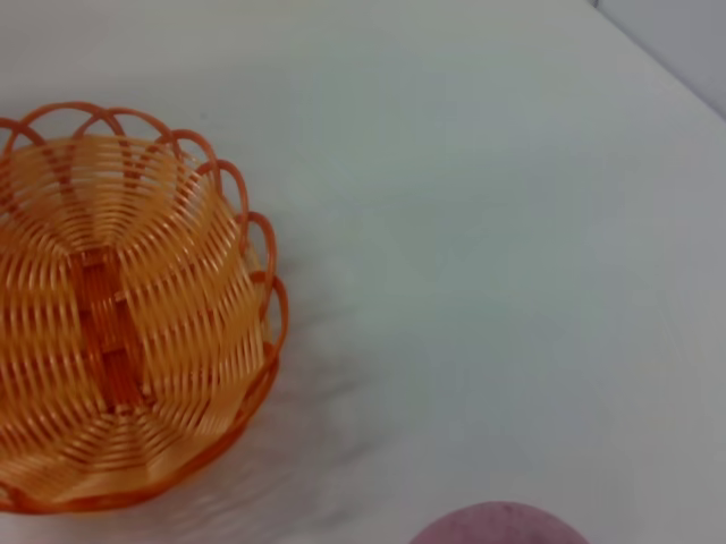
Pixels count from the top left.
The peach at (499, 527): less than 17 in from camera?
Yes.
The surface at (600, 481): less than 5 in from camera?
No.
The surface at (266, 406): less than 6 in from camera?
No.
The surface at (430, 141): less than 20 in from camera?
Yes.
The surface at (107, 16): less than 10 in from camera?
No.
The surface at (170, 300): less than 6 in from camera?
No.
